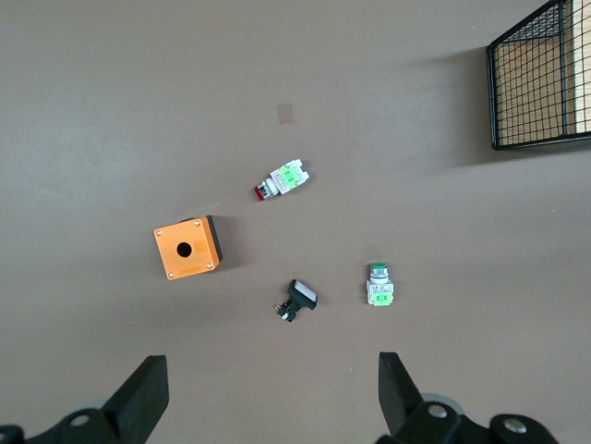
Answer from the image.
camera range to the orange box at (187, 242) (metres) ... 0.51
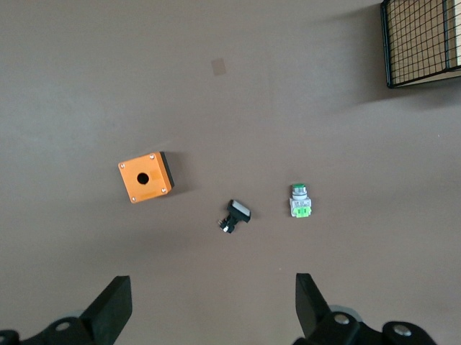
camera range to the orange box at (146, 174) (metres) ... 0.50
